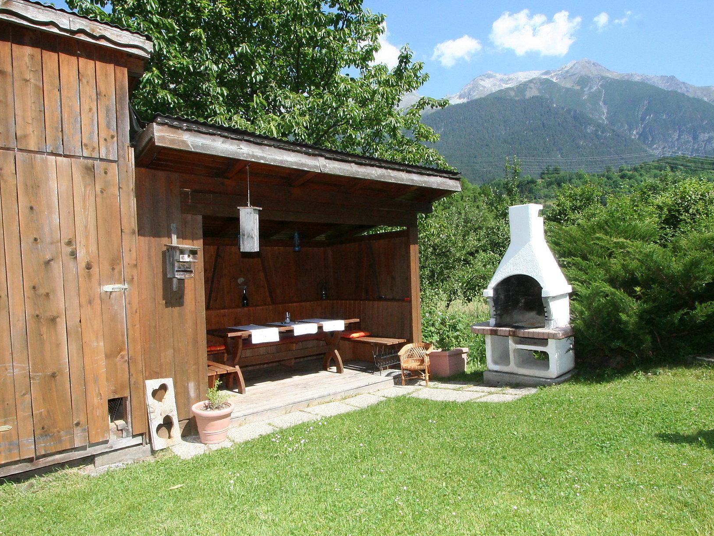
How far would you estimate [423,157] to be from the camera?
12.7 meters

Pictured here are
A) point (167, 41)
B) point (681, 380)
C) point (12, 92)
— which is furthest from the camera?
point (167, 41)

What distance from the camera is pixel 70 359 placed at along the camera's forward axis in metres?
4.19

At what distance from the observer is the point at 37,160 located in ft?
13.5

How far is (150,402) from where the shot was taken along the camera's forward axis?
15.7 feet

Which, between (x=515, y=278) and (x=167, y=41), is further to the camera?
(x=167, y=41)

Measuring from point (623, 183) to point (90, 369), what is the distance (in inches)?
1286

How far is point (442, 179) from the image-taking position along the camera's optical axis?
729 cm

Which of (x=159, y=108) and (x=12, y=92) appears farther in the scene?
(x=159, y=108)

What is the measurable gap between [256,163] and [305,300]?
195 inches

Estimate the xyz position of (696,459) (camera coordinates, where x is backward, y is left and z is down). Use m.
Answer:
(-3.57, -2.51, 1.41)

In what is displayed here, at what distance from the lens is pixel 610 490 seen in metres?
3.18

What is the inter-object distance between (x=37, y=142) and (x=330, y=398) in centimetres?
429

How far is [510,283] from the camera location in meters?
7.17

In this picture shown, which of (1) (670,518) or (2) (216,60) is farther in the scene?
(2) (216,60)

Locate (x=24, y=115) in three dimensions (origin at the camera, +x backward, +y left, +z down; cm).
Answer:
(-409, 268, -122)

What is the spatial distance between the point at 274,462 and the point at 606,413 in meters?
3.29

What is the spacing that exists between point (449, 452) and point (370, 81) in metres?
10.9

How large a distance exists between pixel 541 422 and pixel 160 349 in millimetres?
3902

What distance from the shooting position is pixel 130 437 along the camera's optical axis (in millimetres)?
4576

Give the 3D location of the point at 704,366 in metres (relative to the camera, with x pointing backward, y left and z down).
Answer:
(-6.14, -4.37, 1.25)

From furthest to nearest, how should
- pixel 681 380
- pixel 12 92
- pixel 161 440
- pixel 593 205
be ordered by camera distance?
pixel 593 205 > pixel 681 380 > pixel 161 440 > pixel 12 92

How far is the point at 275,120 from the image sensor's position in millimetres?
10509
